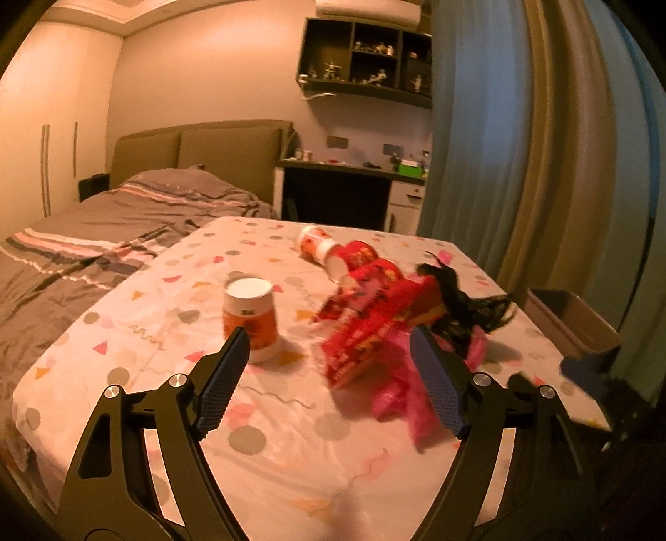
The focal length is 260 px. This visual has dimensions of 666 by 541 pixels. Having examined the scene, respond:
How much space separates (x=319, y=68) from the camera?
1503 mm

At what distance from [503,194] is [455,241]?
38.0 cm

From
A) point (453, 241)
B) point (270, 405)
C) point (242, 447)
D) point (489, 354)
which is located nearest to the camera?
point (242, 447)

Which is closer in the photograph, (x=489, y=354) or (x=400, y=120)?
(x=489, y=354)

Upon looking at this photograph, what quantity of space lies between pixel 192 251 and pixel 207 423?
0.52 m

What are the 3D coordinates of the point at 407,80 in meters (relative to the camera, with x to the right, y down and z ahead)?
(0.585, -1.384, 1.470)

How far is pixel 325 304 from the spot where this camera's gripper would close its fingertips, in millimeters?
164

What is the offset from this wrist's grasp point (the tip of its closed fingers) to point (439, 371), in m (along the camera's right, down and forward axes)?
(0.041, 0.005, -0.047)

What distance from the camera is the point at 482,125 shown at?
0.76 metres

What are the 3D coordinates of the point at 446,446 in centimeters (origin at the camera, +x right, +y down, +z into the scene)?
(10.9, 16.9, 17.4)

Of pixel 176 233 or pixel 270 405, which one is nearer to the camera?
pixel 270 405

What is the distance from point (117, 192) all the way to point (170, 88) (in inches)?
44.17

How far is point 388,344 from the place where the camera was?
0.689ft

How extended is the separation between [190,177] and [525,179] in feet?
6.16

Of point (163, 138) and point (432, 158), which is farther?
point (163, 138)

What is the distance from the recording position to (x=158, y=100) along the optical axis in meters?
1.60

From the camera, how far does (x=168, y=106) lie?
1.64 metres

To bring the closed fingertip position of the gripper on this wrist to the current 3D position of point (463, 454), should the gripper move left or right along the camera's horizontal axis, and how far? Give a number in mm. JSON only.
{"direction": "right", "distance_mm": 35}

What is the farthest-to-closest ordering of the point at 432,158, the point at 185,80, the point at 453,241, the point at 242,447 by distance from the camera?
1. the point at 185,80
2. the point at 432,158
3. the point at 453,241
4. the point at 242,447

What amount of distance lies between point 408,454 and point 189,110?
2520mm

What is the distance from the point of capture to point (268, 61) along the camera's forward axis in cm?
154.3

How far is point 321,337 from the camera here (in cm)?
31.2

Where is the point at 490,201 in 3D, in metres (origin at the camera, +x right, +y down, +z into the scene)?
(0.564, -0.225, 0.742)

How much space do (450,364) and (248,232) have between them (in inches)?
25.47

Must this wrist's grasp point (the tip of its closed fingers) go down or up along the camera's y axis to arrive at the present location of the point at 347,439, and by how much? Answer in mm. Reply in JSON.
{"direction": "down", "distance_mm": 118}

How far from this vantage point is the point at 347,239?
675 millimetres

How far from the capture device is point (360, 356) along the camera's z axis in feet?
0.74
